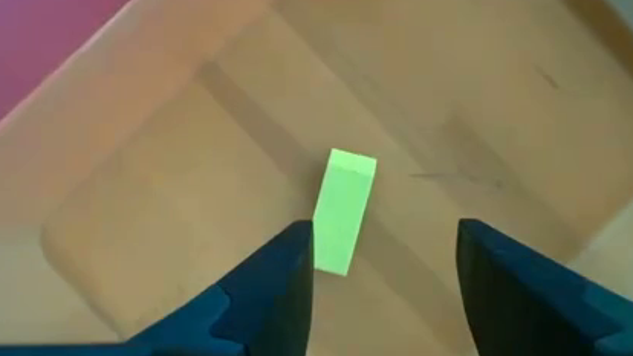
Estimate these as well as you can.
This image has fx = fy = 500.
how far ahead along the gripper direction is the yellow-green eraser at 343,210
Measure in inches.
3.4
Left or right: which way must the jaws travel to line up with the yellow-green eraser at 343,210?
left
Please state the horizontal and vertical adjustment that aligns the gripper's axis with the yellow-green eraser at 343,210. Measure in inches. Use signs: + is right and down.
(-0.5, 1.4)
